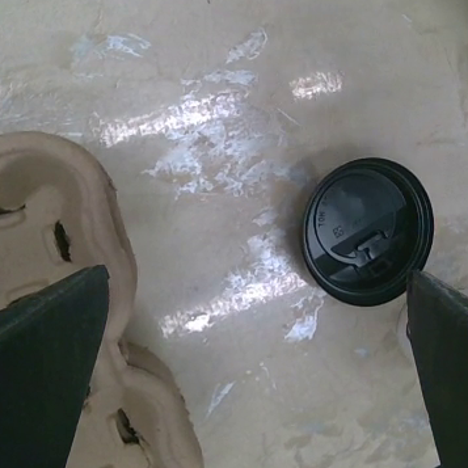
please estimate depth for the lid @ (369,228)
[centimeters] Roughly is fine. 34 cm
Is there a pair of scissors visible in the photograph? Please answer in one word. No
Looking at the picture, what's the actual width of the lid @ (369,228)? [centimeters] Roughly is fine. 9 cm
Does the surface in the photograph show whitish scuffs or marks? Yes, the surface shows whitish scuffs or marks.
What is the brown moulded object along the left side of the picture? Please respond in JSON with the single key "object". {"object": "cup carrier"}
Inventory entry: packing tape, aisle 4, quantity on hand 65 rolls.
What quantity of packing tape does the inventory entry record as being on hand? The inventory entry records 65 rolls of packing tape on hand.
